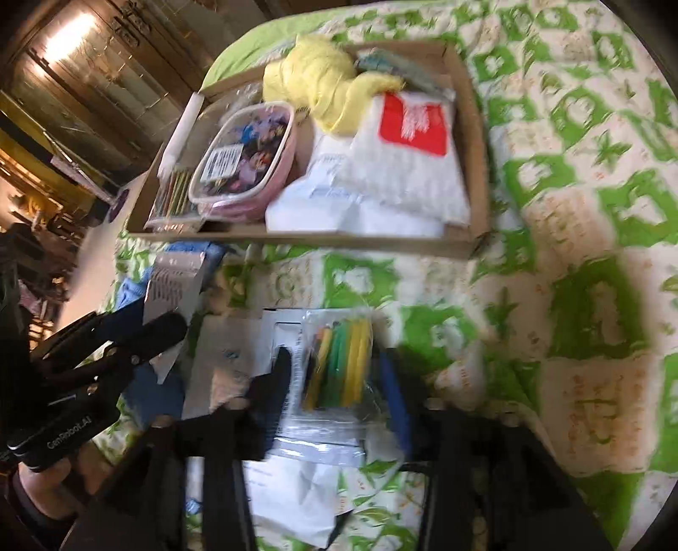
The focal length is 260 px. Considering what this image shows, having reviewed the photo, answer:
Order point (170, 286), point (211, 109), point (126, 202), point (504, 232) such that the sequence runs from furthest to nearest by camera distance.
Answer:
point (126, 202) > point (211, 109) > point (170, 286) > point (504, 232)

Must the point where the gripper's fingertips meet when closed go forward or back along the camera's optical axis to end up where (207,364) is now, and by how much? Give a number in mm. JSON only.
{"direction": "forward", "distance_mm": 33}

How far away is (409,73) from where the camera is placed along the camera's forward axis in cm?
13.5

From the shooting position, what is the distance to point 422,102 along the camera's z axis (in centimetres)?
13.1

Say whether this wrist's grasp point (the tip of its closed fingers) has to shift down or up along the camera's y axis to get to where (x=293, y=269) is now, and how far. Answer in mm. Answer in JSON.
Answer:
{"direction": "up", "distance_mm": 47}

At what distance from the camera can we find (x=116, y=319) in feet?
0.417

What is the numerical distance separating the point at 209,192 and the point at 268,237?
0.056 metres

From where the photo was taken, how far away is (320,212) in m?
0.151

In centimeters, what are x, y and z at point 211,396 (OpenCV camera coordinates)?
(-8.3, 7.3, 15.0)

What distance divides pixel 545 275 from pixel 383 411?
9.6 cm

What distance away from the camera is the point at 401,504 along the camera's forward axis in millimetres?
93

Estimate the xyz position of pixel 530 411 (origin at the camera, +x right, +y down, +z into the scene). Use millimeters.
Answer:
(69, 44, 66)

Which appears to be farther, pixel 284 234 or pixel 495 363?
pixel 284 234

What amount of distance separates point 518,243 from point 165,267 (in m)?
0.204

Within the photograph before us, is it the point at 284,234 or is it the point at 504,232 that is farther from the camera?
the point at 284,234

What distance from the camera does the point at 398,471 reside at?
3.92 inches

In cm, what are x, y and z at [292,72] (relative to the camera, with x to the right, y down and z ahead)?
(-3.6, -17.3, 15.7)

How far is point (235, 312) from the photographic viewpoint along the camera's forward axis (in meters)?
0.168

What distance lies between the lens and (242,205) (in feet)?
0.499

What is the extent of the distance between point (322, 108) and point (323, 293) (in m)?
0.115

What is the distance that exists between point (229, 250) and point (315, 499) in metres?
0.177

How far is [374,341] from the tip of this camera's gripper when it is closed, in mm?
20

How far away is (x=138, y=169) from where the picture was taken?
1.497 metres

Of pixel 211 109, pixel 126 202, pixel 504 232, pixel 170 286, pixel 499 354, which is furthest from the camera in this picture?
pixel 126 202

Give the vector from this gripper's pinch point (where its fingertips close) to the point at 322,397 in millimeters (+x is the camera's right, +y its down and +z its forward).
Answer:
(-8, 17, -10)

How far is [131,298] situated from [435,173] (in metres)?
0.237
